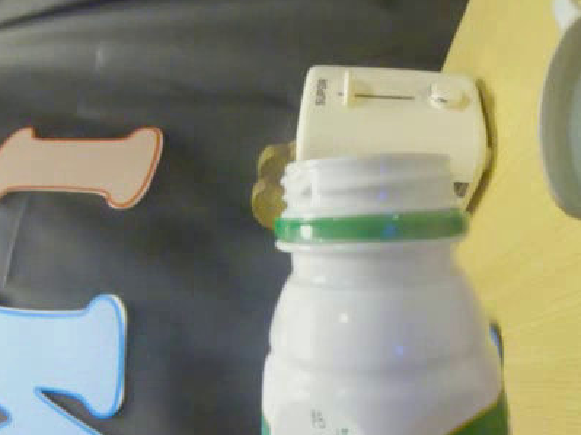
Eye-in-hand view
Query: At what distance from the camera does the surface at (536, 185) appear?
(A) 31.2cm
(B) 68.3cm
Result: A
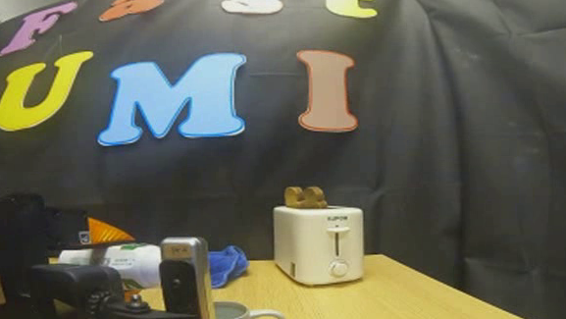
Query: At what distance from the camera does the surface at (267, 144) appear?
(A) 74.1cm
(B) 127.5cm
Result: A
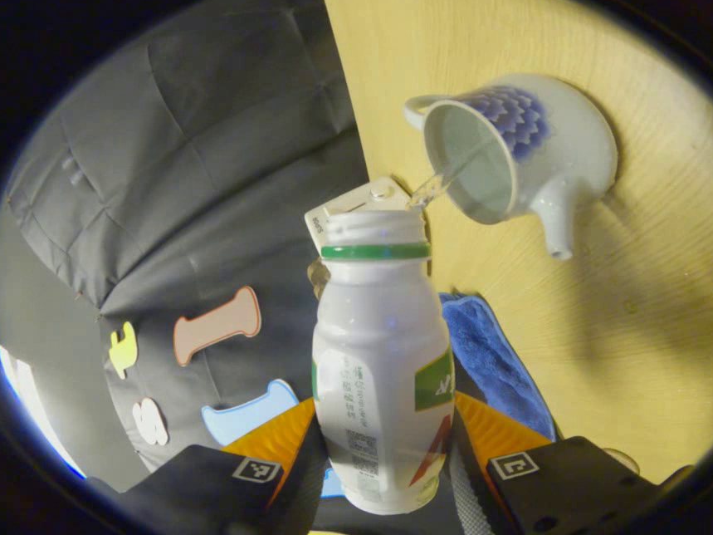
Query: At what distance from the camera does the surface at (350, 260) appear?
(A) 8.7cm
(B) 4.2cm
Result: A
